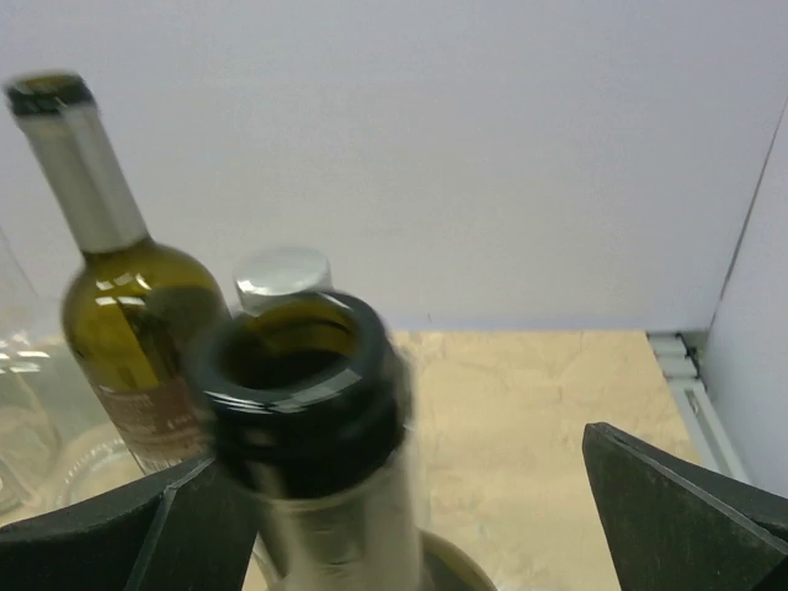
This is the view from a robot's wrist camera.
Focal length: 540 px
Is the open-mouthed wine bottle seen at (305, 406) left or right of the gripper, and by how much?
1.2 centimeters left
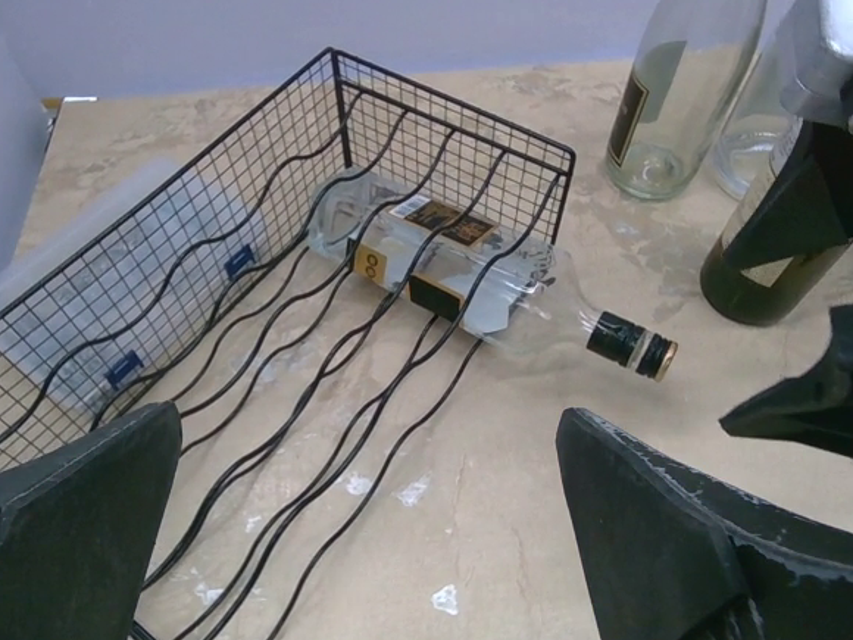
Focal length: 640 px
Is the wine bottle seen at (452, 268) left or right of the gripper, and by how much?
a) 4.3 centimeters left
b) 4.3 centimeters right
b
